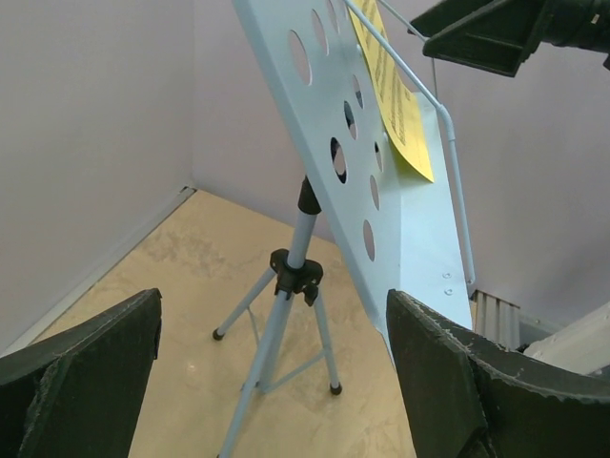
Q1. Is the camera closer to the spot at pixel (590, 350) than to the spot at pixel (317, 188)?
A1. nope

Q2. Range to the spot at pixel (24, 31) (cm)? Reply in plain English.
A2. The spot at pixel (24, 31) sits 50.1 centimetres from the camera.

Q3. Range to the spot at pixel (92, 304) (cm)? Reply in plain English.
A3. Measured from the camera, the spot at pixel (92, 304) is 71.7 centimetres away.

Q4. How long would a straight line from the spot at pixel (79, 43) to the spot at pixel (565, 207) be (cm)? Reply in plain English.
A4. The estimated distance from the spot at pixel (565, 207) to the spot at pixel (79, 43) is 85.4 centimetres.

